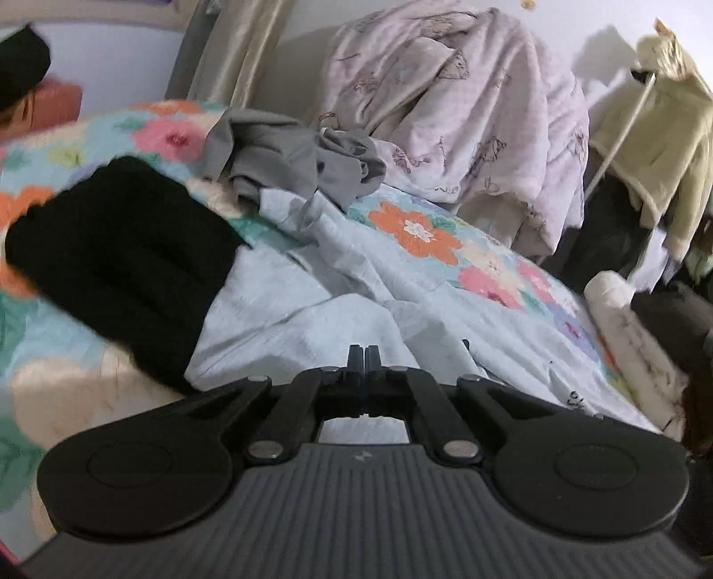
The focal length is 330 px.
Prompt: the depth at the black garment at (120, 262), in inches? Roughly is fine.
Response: About 6 inches.

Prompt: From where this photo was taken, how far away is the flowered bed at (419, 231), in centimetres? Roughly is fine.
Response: I'd say 57 centimetres.

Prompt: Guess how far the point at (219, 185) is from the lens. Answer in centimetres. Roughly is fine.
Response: Roughly 40 centimetres from the viewpoint.

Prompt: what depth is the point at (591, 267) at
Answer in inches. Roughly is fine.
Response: Roughly 40 inches.

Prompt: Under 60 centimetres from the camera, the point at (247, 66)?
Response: no

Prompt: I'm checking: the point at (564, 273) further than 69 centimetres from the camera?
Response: yes

